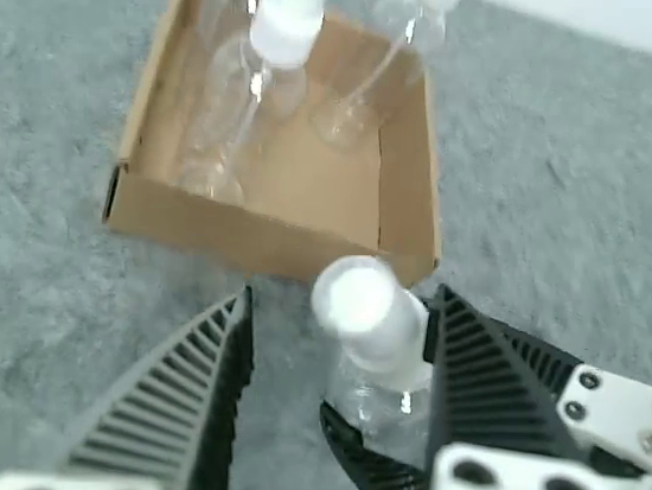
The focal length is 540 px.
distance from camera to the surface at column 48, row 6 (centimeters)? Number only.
30.0
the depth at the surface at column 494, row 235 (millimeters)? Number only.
379
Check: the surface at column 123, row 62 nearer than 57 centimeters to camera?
yes
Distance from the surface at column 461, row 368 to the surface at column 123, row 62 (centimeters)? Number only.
28.1
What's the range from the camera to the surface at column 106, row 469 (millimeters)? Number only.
77
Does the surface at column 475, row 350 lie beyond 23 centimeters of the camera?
no
